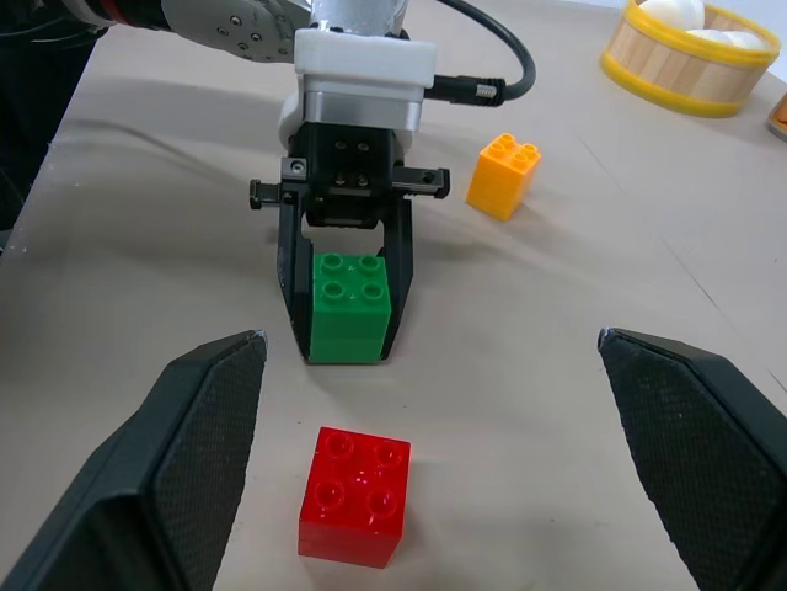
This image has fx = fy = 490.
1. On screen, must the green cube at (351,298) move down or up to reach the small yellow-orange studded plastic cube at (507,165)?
up
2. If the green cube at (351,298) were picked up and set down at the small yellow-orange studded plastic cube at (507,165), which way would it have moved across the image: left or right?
right
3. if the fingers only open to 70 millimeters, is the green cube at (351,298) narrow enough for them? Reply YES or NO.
YES
